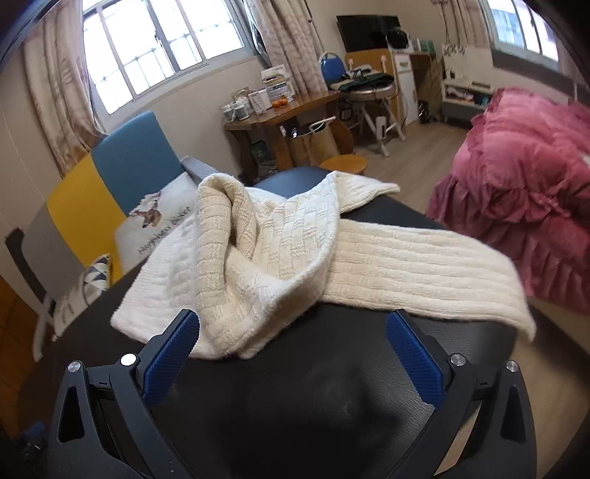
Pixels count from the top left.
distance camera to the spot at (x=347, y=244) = 27.6 cm
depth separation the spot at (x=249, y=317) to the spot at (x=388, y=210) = 10.9 cm
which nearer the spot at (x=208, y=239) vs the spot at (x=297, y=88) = the spot at (x=208, y=239)
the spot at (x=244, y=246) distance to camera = 26.7 cm
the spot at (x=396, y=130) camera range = 149.8 cm
